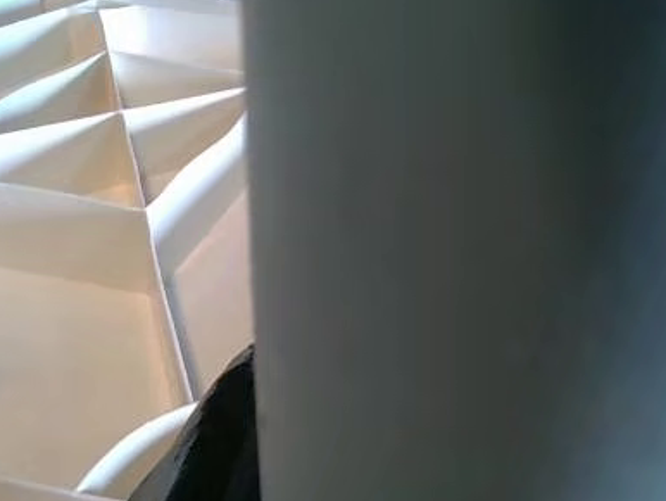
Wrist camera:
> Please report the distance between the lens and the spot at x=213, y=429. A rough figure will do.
about 72 mm
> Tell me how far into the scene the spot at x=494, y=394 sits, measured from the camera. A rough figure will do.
about 51 mm
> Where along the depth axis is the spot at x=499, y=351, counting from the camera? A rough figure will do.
about 50 mm
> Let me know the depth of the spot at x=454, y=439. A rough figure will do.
about 53 mm
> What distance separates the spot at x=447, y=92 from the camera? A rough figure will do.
about 46 mm
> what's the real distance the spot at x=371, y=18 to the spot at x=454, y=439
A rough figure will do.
about 32 mm
